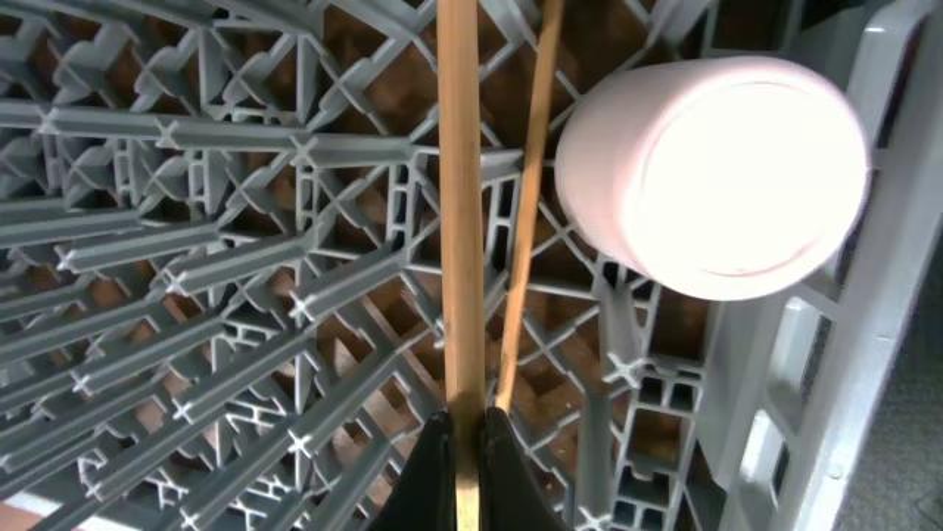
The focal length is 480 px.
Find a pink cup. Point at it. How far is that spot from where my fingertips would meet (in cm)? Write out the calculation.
Where the fingertips would meet: at (467, 436), depth ~ 9.5 cm
Pink cup: at (710, 176), depth ~ 11.1 cm
Ahead = object depth - fingertip depth = 11.1 - 9.5 = 1.6 cm
Right of the fingertips ~ 5.6 cm
Down from the fingertips ~ -5.5 cm
Total distance = sqrt(ahead**2 + right**2 + down**2) = sqrt(1.6**2 + 5.6**2 + (-5.5)**2) = 8.0 cm
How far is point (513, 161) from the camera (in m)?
0.194
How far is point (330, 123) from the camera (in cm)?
23.2
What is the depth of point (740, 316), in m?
0.179
